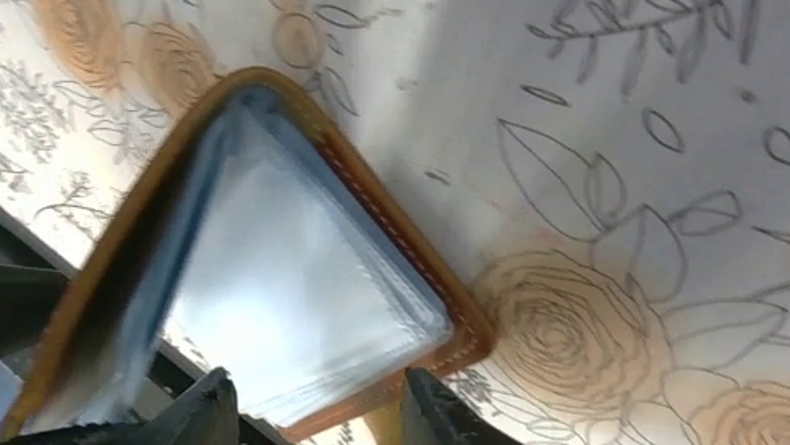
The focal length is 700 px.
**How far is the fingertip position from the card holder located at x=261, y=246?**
2.0 in

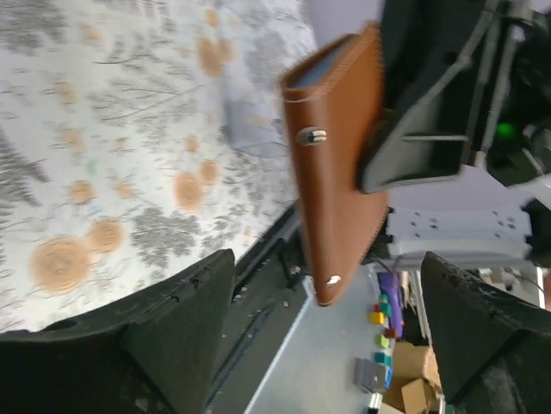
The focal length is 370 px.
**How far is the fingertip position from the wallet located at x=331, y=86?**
2.6 in

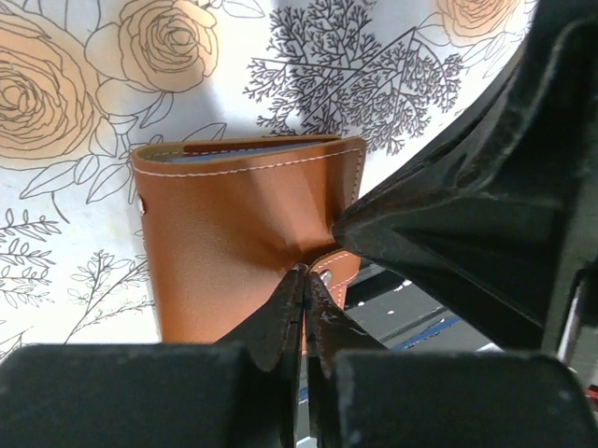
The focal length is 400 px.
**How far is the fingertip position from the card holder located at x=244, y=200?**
1.5 in

